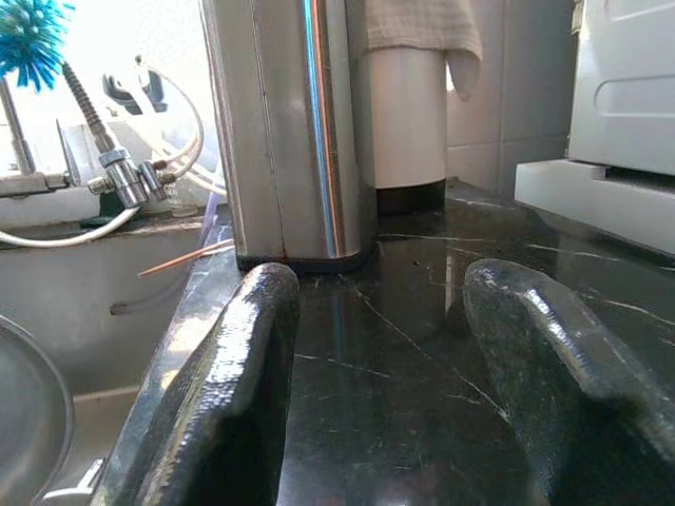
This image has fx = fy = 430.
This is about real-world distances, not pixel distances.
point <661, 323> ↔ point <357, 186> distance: 21.0 centimeters
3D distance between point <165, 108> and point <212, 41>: 29.5 centimeters
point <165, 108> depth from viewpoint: 55.4 centimeters
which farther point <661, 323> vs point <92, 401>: point <92, 401>
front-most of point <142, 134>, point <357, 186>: point <357, 186>
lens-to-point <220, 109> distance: 31.3 centimeters
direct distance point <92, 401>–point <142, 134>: 35.8 centimeters
